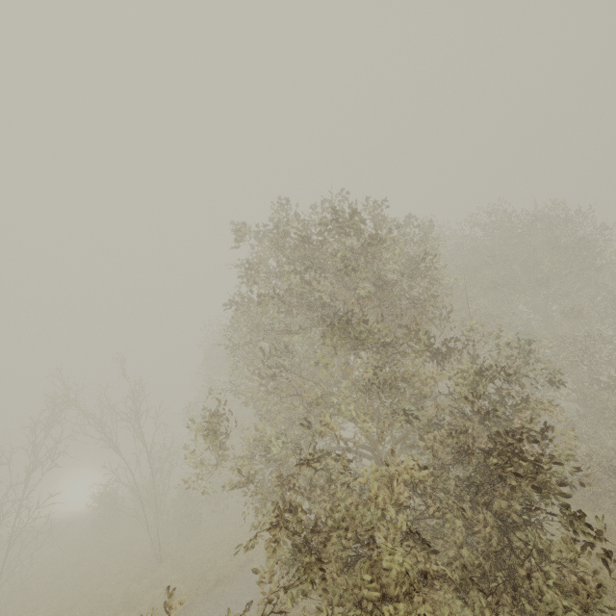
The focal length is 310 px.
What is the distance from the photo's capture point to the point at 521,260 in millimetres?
18266

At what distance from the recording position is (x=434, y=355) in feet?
24.9

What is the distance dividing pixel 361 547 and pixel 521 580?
9.18 ft

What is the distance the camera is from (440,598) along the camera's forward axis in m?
4.32

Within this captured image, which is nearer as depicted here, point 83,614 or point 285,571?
point 285,571

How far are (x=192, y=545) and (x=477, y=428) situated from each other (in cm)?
1787

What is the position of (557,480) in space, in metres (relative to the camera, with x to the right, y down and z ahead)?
(4.72, 3.26, 5.82)

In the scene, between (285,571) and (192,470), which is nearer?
(285,571)

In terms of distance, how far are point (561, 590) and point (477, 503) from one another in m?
1.48

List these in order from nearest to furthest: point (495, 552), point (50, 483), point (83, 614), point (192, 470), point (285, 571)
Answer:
point (285, 571) < point (495, 552) < point (83, 614) < point (192, 470) < point (50, 483)

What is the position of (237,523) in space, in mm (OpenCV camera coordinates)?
(-4619, 14045, 20109)

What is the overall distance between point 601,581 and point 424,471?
11.3 ft

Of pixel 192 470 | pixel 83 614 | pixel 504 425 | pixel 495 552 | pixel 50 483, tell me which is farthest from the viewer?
pixel 50 483

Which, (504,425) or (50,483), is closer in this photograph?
(504,425)

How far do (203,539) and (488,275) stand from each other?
74.1 feet

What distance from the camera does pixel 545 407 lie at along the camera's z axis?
665cm

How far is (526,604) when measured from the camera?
4957mm

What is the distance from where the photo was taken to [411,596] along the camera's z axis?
11.3 ft

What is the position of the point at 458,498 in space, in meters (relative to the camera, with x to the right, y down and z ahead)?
(3.22, 4.06, 6.58)

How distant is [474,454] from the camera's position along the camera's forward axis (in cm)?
530

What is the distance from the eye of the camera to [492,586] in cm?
524

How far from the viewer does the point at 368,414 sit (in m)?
6.14
